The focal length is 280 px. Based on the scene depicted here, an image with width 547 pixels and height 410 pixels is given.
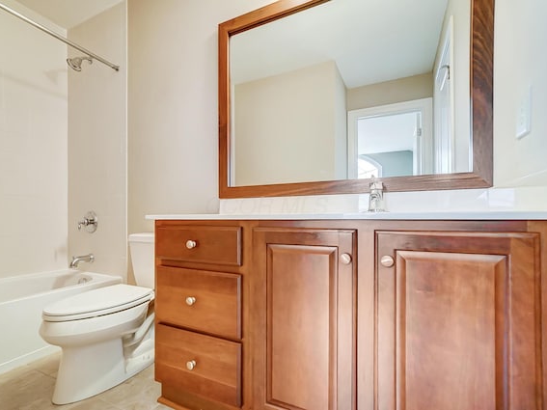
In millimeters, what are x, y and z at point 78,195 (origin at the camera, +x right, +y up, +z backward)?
(-1531, 75, -2177)

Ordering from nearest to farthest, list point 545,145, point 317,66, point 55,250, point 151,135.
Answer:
point 545,145 → point 317,66 → point 151,135 → point 55,250

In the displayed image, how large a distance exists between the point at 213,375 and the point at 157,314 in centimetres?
34

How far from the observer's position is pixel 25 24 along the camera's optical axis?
2023mm

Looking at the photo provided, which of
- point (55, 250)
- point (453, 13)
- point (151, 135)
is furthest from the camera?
point (55, 250)

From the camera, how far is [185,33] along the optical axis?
1705mm

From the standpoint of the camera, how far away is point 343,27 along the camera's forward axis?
1315 millimetres

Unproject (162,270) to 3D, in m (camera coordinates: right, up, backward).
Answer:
(-0.47, -0.28, -1.18)

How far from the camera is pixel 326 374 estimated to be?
0.86 metres

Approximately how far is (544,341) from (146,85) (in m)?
2.19

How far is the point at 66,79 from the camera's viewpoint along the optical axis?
2.23 meters

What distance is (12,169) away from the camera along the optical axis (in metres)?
1.95

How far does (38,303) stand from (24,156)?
1.09m

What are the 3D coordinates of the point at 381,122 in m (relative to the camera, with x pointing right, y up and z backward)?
(0.47, 0.36, -1.24)

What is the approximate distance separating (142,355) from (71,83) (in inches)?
83.3

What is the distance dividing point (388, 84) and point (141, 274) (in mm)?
1659

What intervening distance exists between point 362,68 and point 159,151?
1.28 metres

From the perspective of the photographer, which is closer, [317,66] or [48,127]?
[317,66]

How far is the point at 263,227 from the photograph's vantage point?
98cm

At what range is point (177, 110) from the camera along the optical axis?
1.74m

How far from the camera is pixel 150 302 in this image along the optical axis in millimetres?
1654

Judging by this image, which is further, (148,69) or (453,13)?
(148,69)

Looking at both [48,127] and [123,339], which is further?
[48,127]
